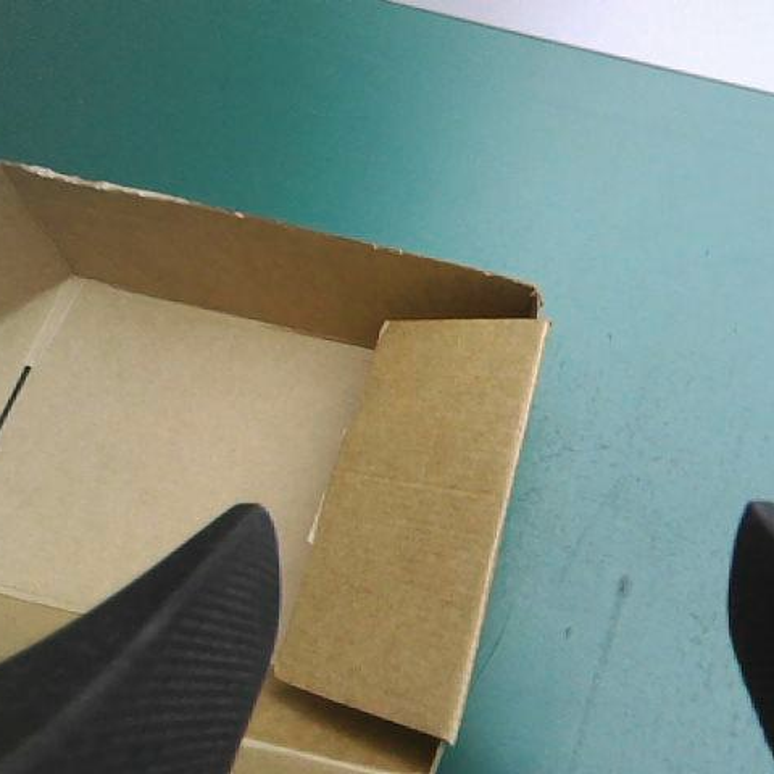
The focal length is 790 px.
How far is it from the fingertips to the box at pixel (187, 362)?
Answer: 380 mm
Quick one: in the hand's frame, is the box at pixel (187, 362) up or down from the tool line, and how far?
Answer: down: 96 mm
